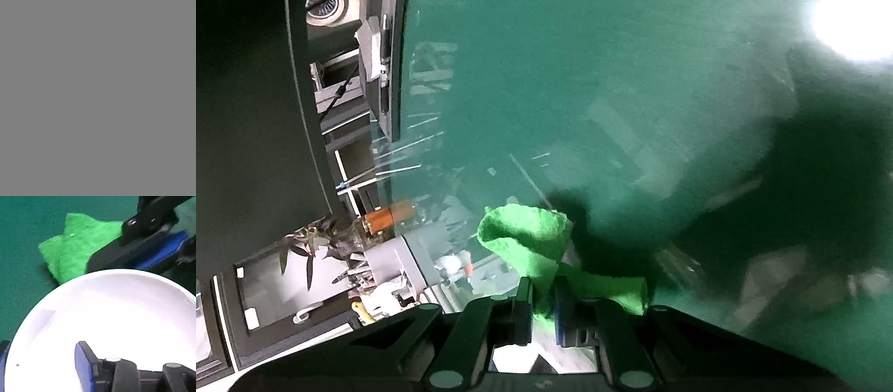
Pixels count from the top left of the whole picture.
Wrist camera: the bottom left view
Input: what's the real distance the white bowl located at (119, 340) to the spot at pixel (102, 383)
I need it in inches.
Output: 2.3 inches
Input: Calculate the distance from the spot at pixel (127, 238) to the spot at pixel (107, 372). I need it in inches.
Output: 3.2 inches
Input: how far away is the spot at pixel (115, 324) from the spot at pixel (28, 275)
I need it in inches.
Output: 3.5 inches
